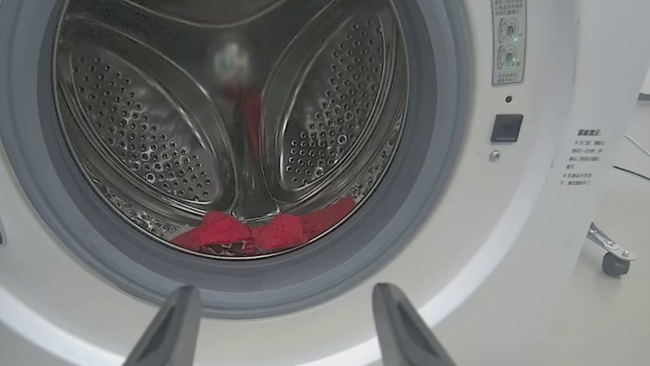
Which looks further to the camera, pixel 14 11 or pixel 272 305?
pixel 272 305

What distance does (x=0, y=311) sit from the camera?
29.6 centimetres

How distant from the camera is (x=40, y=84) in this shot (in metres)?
0.268

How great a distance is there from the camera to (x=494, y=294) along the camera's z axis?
1.235 feet

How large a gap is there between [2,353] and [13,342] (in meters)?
0.018

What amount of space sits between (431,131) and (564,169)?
0.098 meters

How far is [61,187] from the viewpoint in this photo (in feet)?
0.942

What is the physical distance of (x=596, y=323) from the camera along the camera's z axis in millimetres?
985

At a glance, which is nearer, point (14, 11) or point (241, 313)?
point (14, 11)

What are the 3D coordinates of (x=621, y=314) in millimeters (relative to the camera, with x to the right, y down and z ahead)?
(690, 305, 1037)

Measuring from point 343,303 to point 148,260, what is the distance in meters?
0.164

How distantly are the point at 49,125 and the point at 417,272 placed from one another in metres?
0.297

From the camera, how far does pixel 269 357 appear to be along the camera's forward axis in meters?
0.374

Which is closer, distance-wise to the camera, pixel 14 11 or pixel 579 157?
pixel 14 11

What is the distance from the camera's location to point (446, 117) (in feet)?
1.111

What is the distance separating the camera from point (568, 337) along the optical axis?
0.920 meters

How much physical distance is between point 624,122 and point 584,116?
0.029 m

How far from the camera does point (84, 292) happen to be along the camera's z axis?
1.042 ft

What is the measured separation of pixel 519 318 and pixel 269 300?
0.718 ft

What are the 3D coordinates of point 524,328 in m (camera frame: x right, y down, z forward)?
(0.177, 0.129, 0.390)

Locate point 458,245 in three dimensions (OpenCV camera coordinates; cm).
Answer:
(10.8, 5.1, 36.3)
